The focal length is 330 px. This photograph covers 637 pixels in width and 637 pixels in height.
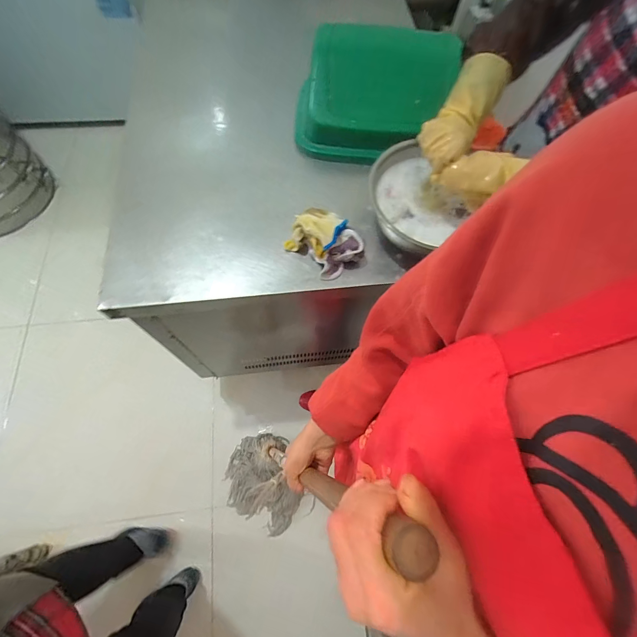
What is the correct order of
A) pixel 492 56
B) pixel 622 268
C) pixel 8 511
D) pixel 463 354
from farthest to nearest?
pixel 8 511
pixel 492 56
pixel 463 354
pixel 622 268

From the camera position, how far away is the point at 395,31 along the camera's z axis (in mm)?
669

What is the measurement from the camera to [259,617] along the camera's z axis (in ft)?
3.728

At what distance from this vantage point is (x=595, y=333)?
0.153 meters

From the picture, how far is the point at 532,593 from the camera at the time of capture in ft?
0.574

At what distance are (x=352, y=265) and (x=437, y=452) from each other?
0.466 metres

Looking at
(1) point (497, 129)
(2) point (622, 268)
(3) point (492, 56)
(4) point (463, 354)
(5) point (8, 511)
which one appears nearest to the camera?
(2) point (622, 268)

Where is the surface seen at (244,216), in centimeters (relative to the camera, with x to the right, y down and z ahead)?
(-15.4, -21.3, 68.7)

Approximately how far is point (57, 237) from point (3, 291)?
1.172 feet

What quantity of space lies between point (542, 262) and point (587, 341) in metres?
0.044

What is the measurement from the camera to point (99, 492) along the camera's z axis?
124.2cm

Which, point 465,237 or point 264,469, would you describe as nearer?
point 465,237

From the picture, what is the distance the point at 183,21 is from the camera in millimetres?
1115

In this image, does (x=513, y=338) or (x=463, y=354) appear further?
(x=463, y=354)

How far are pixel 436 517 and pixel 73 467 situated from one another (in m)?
1.491

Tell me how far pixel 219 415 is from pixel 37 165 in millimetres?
1441

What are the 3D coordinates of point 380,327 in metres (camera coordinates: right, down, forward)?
(0.070, 0.010, 0.371)

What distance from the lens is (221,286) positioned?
630 mm

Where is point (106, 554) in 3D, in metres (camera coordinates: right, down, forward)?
(-0.570, 0.635, 0.886)

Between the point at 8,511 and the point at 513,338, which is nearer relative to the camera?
the point at 513,338

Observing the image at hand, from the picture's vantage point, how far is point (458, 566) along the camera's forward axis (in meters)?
0.197

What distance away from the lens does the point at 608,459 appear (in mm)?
146

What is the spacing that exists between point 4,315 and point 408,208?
2.001m
